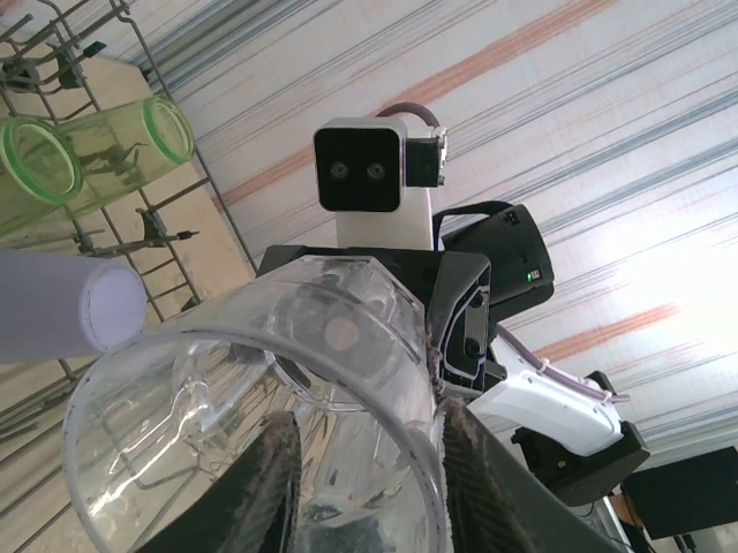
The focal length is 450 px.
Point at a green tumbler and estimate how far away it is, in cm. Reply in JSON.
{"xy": [129, 144], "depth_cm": 37.2}
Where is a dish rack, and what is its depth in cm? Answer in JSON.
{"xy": [21, 426], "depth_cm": 35.3}
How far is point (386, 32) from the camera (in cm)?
73.5
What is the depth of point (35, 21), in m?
0.553
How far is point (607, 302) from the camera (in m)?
0.802
